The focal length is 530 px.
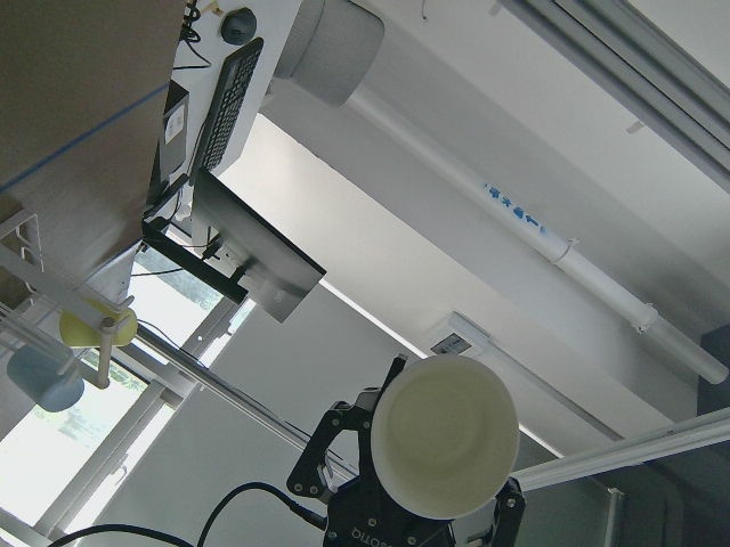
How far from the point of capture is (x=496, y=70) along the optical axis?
8.139ft

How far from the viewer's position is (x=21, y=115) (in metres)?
0.520

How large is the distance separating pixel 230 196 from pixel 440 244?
61.51 inches

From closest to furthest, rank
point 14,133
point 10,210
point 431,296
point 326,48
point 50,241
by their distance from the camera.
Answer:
point 14,133 → point 10,210 → point 50,241 → point 326,48 → point 431,296

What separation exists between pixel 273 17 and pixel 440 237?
142.7cm

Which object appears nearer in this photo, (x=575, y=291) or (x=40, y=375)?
(x=40, y=375)

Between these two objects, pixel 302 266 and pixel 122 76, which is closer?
pixel 122 76

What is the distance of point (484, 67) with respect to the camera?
250.2 cm

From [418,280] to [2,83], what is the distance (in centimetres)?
227.7

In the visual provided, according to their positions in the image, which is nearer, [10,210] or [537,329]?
[10,210]

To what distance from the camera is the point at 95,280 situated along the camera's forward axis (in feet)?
3.314

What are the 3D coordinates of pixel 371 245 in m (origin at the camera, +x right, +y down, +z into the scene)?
(0.028, -0.155, 2.635)

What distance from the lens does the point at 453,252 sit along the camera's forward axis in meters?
2.464

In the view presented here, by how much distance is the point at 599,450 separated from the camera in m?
0.910

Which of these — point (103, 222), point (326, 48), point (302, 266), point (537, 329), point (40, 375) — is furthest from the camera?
point (537, 329)

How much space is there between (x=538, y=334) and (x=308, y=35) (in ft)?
5.504

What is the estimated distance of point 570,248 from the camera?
8.469 feet

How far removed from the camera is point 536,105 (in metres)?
2.515

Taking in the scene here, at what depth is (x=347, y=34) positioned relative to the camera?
77.77 inches

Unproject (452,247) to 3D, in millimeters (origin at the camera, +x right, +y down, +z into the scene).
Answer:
(404, -135, 2474)

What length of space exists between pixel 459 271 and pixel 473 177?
45.6 cm

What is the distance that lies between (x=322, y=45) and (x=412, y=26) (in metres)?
0.675

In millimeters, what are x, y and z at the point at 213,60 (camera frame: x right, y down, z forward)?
(-314, -447, 1098)
